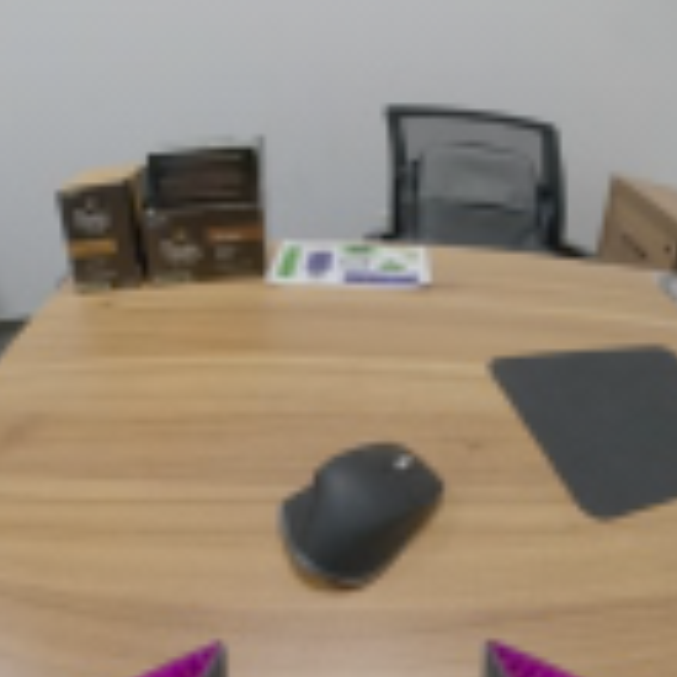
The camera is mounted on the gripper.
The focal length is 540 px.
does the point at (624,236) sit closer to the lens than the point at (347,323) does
No
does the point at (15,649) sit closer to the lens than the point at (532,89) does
Yes
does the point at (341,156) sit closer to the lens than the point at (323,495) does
No
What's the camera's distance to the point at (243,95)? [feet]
5.5 feet
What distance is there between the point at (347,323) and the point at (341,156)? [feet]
4.5 feet
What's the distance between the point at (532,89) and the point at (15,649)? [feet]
6.3 feet
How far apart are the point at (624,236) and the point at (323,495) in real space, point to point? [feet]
4.5 feet
